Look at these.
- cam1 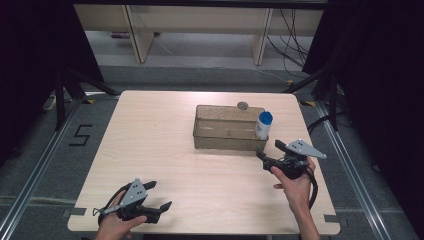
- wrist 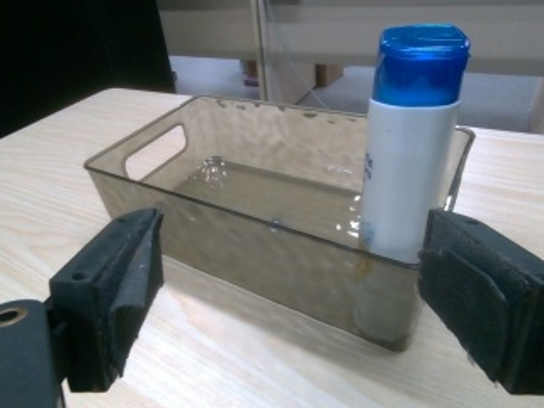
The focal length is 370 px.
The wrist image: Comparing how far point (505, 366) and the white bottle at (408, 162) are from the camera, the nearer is point (505, 366).
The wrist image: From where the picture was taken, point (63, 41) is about 1201 mm away.
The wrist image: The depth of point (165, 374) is 224 mm.
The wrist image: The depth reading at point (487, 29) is 1292 mm.
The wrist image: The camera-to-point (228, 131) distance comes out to 396 mm.
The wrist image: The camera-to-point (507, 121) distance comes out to 1736 mm.
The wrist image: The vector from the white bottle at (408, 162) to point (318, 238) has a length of 65 mm.
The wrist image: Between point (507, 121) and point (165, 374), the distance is 1958 mm.
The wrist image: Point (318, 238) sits 197 mm from the camera.
